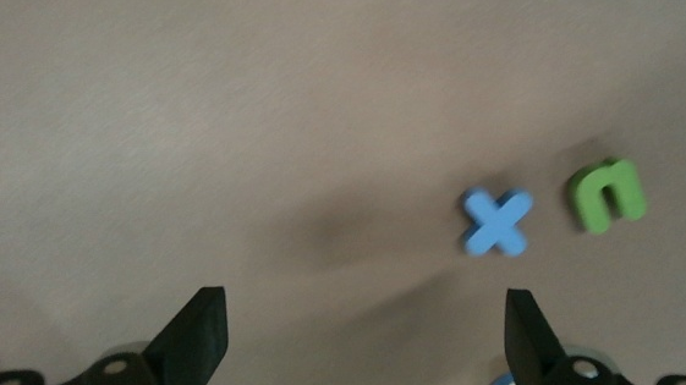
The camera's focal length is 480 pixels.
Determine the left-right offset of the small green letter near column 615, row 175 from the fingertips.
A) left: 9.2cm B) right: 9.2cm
B)
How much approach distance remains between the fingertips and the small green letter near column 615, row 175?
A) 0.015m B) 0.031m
A)
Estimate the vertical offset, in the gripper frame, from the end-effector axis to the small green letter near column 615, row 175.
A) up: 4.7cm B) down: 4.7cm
A)
